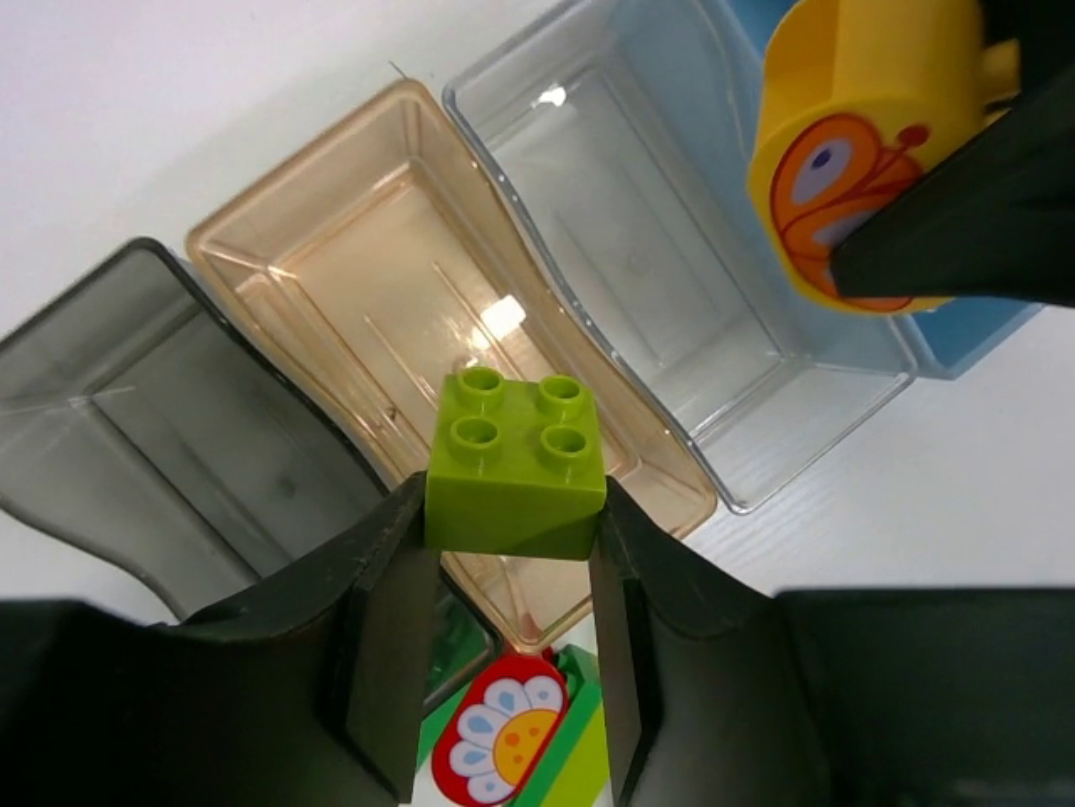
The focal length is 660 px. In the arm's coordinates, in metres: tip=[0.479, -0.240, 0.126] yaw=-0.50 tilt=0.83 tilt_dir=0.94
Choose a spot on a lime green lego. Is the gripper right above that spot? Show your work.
Lime green lego: at (516, 458)
Spot straight below the gripper: (514, 485)
Gap right in the image: about -0.002 m
Gap up in the image: about 0.010 m
Image right, in the arm's axes = (cos(yaw), sin(yaw)) = (cos(-0.50), sin(-0.50)) = (0.878, -0.479)
Image up, in the arm's axes = (-sin(yaw), cos(yaw)) = (0.479, 0.878)
Move = gap right * image right + gap up * image up = -0.002 * (0.878, -0.479) + 0.010 * (0.479, 0.878) = (0.003, 0.010) m
New position = tip + move = (0.479, -0.240) + (0.003, 0.010) = (0.482, -0.230) m
Distance to move = sqrt(0.003^2 + 0.010^2) = 0.010 m
Lined up (within 0.02 m)? 0.010 < 0.02, so yes
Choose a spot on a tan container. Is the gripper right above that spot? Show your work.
Tan container: at (319, 286)
Spot straight below the gripper: (514, 485)
Gap right in the image: about -0.060 m
Gap up in the image: about 0.057 m
Image right, in the arm's axes = (cos(yaw), sin(yaw)) = (cos(-0.50), sin(-0.50)) = (0.878, -0.479)
Image up, in the arm's axes = (-sin(yaw), cos(yaw)) = (0.479, 0.878)
Move = gap right * image right + gap up * image up = -0.060 * (0.878, -0.479) + 0.057 * (0.479, 0.878) = (-0.025, 0.079) m
New position = tip + move = (0.479, -0.240) + (-0.025, 0.079) = (0.454, -0.161) m
Distance to move = sqrt((-0.025)^2 + 0.079^2) = 0.083 m
Lined up (within 0.02 m)? 0.083 >= 0.02, so no
